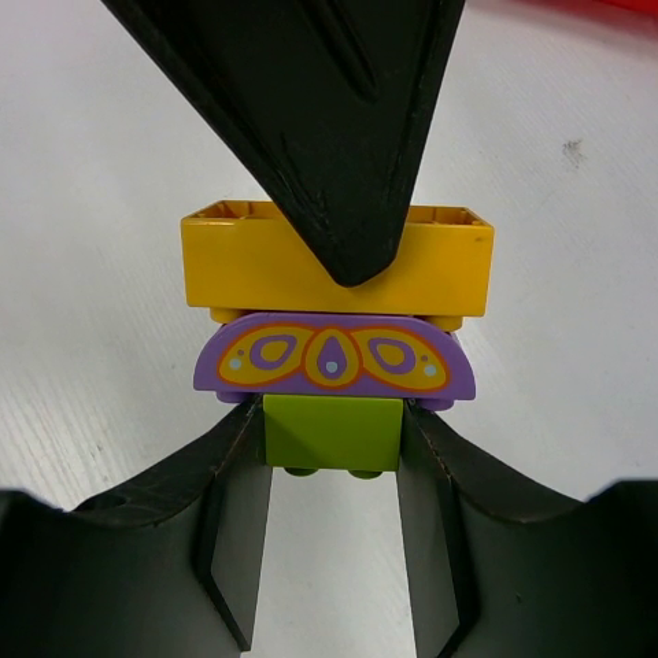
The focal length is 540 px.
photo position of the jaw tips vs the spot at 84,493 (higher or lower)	higher
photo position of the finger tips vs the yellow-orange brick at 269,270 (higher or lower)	lower
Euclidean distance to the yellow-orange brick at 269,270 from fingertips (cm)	5.0
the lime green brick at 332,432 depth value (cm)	12.5
